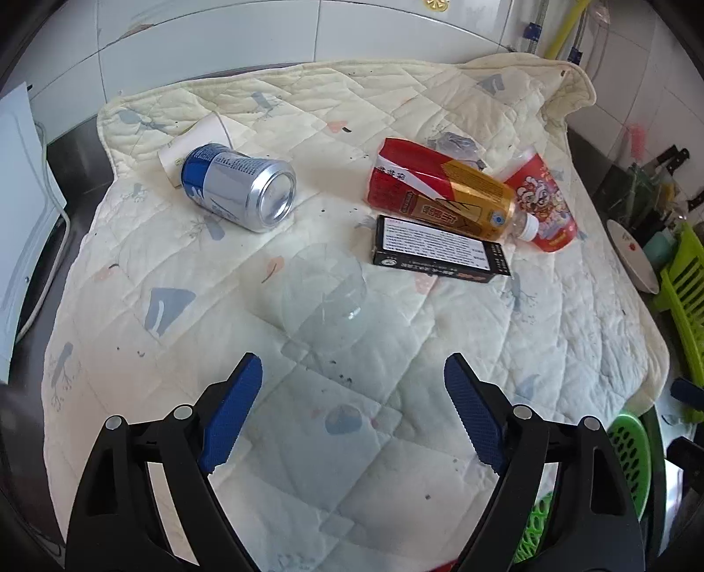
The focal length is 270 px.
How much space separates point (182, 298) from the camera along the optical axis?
0.18m

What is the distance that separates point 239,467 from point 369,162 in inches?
13.44

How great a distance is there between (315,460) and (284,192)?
20.1cm

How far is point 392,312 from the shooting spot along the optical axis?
0.20 m

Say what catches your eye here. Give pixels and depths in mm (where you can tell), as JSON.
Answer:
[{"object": "blue-and-silver can", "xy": [240, 187], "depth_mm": 187}, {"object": "red printed paper cup", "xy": [544, 203], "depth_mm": 230}, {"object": "clear plastic cup", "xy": [324, 299]}, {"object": "black box", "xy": [440, 250], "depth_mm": 219}, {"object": "white paper cup", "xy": [198, 137], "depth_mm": 228}, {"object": "quilted cream blanket", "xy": [308, 440], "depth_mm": 142}]

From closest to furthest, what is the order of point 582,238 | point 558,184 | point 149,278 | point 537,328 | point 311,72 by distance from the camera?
point 149,278, point 537,328, point 311,72, point 582,238, point 558,184

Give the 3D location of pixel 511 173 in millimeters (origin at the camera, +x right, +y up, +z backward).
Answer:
(164, 116, -232)

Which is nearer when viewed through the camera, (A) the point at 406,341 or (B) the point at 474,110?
(A) the point at 406,341

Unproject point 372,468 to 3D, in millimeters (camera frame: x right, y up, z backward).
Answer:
(11, -111, -136)

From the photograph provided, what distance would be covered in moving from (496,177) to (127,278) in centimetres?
37.9

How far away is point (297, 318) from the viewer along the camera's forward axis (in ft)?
0.62

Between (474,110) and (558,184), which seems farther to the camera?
(558,184)

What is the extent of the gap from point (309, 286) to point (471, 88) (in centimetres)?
38.7

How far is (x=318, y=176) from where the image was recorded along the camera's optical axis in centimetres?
29.0

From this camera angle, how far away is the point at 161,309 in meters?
0.17

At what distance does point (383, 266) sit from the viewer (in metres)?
0.22

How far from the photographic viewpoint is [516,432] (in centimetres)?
6.2

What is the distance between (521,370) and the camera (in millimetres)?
183
